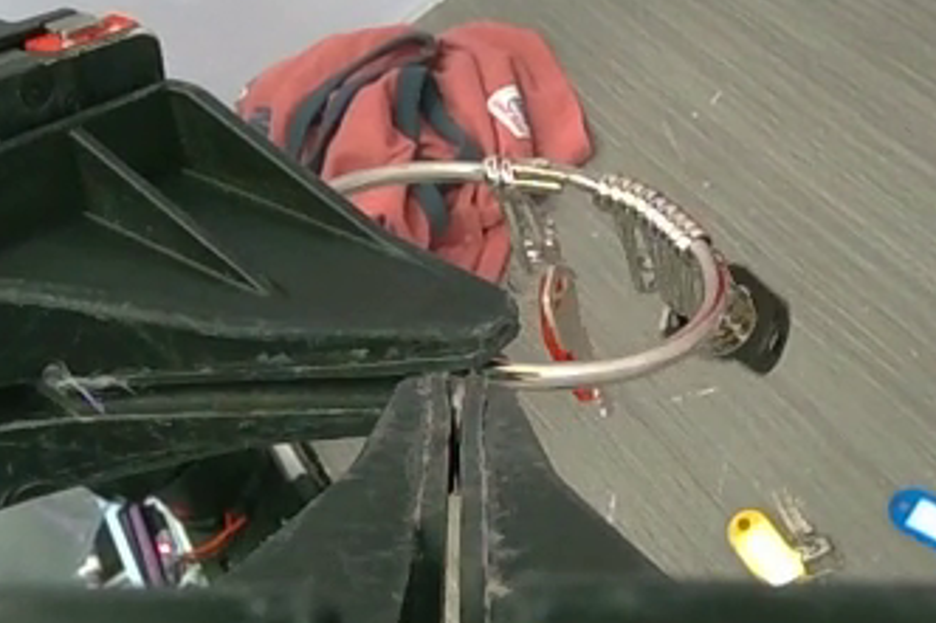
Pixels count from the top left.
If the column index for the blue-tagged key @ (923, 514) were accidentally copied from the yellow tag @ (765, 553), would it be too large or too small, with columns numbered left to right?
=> Too small.
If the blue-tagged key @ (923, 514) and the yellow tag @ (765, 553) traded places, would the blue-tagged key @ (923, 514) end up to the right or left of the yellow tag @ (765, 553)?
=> Left.
